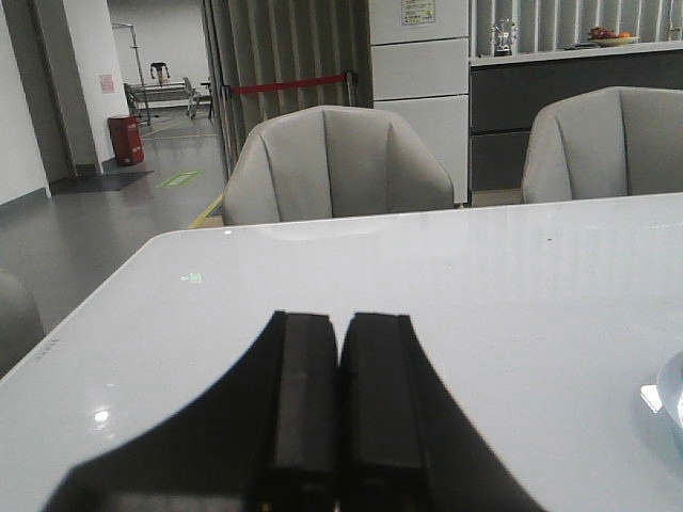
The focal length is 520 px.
> the depth at the spot at <232, 378>? (in inches) Answer in a sentence.
From the viewpoint of this photo, the spot at <232, 378> is 3.4 in away.
> How far does the spot at <207, 355> sit from the spot at <390, 150>? (in inches) Answer in a sentence.
The segment joining the spot at <390, 150> and the spot at <207, 355> has a length of 29.3 in.
> What's the front-to-back distance from the spot at <207, 355> to the spot at <390, 150>, relative to the camera? (in inches) Answer in a sentence.
Relative to the spot at <207, 355>, the spot at <390, 150> is further back by 25.0 in.
> Note to self: check how much farther the spot at <388, 212> is from the camera than the spot at <536, 228>. (in inches) Answer in a sentence.
Compared with the spot at <536, 228>, the spot at <388, 212> is farther from the lens by 14.9 in.
> Determine whether the spot at <410, 216> is located at a distance greater than 90 in from the camera. Write 1 for yes and 0 for no.
0
> How far is the spot at <560, 221> from where the picture was taken? (in inches) Use a full sentence.
The distance between the camera and the spot at <560, 221> comes out to 32.0 in.
